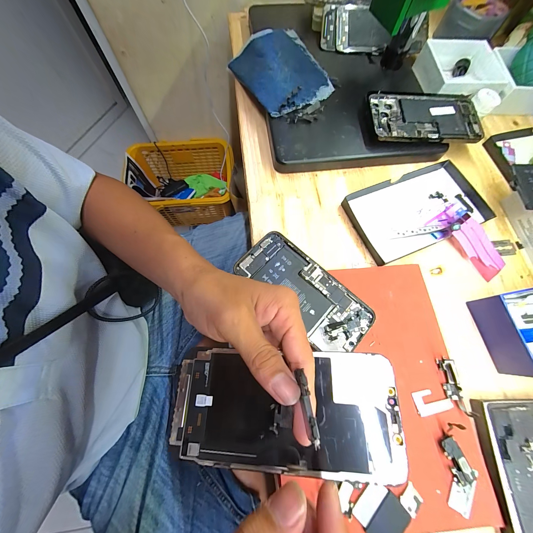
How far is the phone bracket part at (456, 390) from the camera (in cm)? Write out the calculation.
Edge pixels: (443, 357), (467, 415)
True size across the view ~ 6.4 cm
Apparent size = sqrt((467 - 443)**2 + (415 - 357)**2) = 63 px
Focal length ~ 230 px
Depth = focal length * true size / apparent size = 230 * 6.4 / 63 = 23.4 cm
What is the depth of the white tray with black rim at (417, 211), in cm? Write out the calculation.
Edge pixels: (358, 234), (472, 186)
True size across the view ~ 16.7 cm
Apparent size = sqrt((472 - 358)**2 + (234 - 186)**2) = 124 px
Depth = focal length * true size / apparent size = 230 * 16.7 / 124 = 31.0 cm
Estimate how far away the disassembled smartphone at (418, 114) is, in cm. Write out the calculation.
Edge pixels: (371, 116), (480, 119)
True size across the view ~ 15.7 cm
Apparent size = sqrt((480 - 371)**2 + (119 - 116)**2) = 109 px
Depth = focal length * true size / apparent size = 230 * 15.7 / 109 = 33.1 cm
